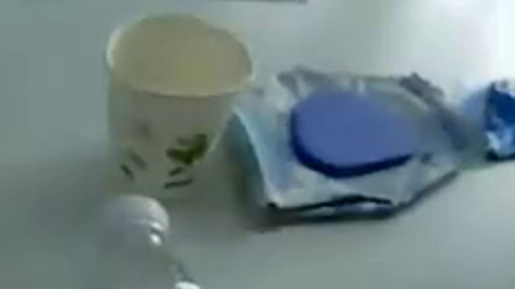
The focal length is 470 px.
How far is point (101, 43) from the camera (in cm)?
34.5
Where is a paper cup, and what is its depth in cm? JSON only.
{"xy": [172, 101], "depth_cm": 19.6}
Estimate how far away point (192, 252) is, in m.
0.230
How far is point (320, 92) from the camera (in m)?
0.353
